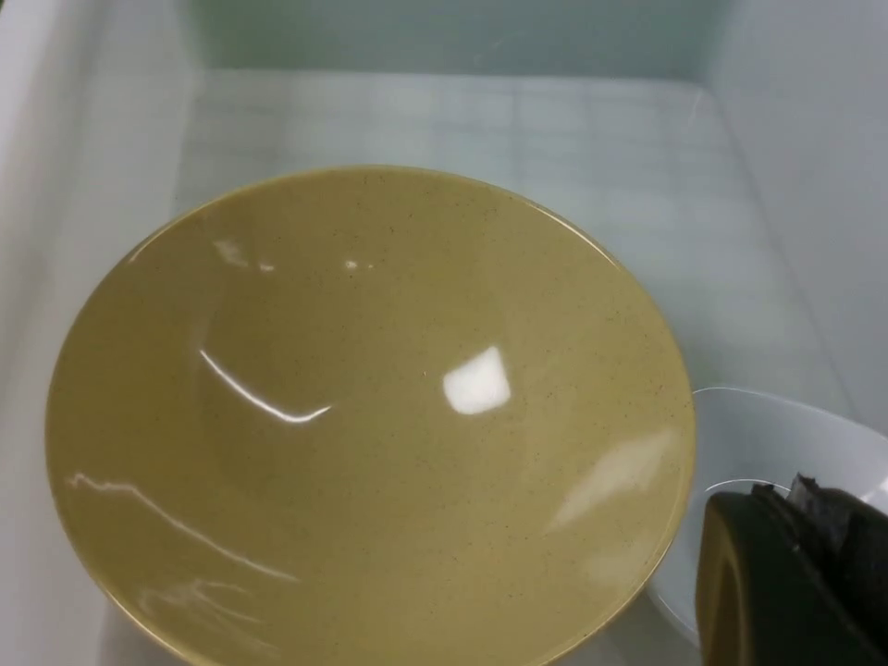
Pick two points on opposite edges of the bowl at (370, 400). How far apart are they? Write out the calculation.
Physical size: about 21.9 cm
Edges: (47, 416), (692, 416)
Size in the image = 692 - 47 = 645 px
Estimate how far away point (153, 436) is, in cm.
30.6
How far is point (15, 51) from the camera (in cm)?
29.6
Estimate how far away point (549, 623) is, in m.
0.262
